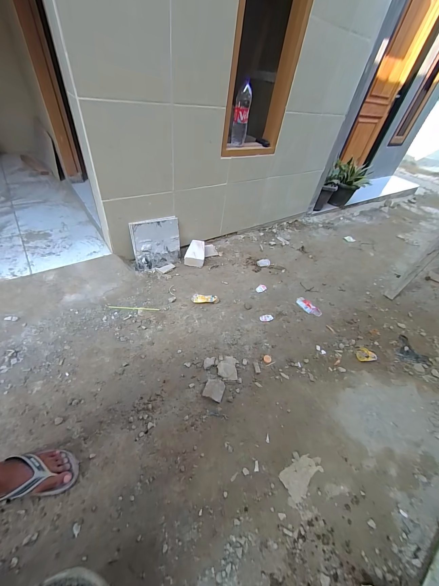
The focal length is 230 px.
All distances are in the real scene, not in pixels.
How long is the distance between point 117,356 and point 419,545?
3.766ft

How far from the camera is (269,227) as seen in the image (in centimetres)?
193.0

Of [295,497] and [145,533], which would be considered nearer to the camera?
[145,533]

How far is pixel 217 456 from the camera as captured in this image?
2.578 ft

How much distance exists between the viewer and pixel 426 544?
25.51 inches

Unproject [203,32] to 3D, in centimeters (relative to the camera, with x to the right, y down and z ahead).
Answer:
(-6.4, -101.2, 89.5)

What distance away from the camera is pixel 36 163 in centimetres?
193.9

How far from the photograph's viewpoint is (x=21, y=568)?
570mm

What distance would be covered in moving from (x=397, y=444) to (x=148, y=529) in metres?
0.880

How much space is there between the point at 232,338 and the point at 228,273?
1.675 feet

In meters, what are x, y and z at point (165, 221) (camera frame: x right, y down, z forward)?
(-0.319, -0.424, 1.368)

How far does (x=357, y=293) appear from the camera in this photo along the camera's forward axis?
149.9cm

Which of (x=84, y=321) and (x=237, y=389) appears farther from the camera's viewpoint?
(x=84, y=321)

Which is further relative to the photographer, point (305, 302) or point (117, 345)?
point (305, 302)

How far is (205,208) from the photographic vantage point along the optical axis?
1.479 meters

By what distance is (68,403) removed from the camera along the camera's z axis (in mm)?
851

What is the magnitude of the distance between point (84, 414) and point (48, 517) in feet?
0.879

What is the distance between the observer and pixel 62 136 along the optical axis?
206.7cm

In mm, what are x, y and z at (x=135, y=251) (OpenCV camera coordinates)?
(-493, -241, 1348)

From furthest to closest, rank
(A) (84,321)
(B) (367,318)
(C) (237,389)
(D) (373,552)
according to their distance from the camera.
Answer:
(B) (367,318) > (A) (84,321) > (C) (237,389) > (D) (373,552)

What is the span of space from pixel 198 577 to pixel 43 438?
0.611 m

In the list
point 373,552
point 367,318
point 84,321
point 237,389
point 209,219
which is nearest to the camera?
point 373,552

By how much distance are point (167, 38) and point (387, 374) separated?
1.830 m
